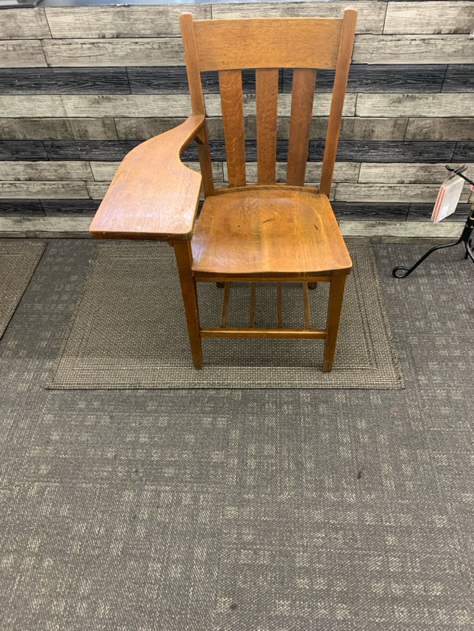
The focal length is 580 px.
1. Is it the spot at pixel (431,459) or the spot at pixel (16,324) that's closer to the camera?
spot at pixel (431,459)
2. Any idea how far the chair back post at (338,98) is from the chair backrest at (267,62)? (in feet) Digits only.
0.6
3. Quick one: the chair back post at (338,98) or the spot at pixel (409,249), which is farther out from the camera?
spot at pixel (409,249)
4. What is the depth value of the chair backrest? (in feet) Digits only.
4.7
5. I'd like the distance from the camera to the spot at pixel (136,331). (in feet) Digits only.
5.8
